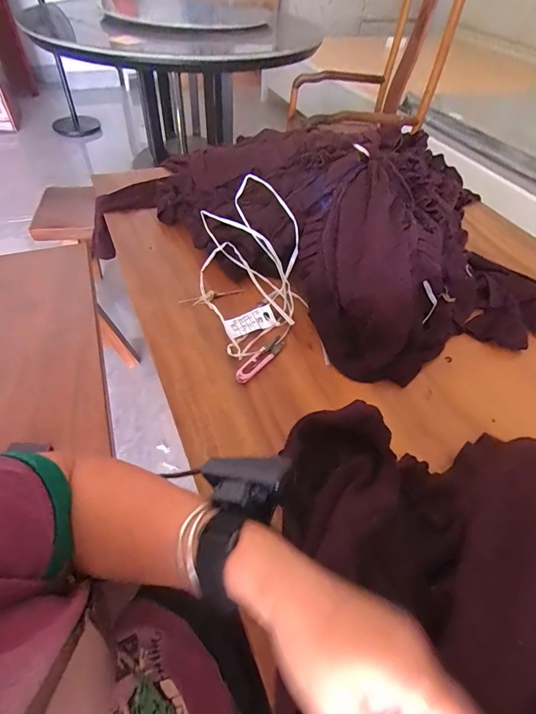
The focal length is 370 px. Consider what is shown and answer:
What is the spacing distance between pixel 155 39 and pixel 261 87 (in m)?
0.524

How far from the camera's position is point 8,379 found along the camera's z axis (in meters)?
0.929

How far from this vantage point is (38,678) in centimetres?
18.0

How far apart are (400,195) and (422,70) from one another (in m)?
1.656

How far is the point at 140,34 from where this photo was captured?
1668mm

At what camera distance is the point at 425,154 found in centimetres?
58.1

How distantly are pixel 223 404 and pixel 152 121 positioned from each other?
2.501 m

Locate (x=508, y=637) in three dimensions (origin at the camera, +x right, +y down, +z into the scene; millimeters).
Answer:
(130, 151, 199)

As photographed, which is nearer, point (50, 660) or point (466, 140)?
point (50, 660)

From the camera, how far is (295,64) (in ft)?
5.071

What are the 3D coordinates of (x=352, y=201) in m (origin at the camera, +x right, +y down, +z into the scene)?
(0.114, -0.210, 0.498)

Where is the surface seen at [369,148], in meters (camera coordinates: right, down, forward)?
(0.155, -0.317, 0.562)

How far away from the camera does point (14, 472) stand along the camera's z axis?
0.246 metres

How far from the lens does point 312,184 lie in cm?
55.4

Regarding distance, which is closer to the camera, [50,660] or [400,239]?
[50,660]

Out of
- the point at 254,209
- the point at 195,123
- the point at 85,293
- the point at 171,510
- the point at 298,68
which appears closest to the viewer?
the point at 171,510

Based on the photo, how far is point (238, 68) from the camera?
1712 mm

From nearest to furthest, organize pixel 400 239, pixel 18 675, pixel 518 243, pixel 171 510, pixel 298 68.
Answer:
pixel 18 675 → pixel 171 510 → pixel 400 239 → pixel 518 243 → pixel 298 68

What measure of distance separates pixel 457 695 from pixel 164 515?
0.194 metres

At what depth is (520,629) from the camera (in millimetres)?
199

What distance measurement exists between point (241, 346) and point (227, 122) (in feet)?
6.778

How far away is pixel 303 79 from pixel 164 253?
146.5 cm

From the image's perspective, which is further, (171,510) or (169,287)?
(169,287)
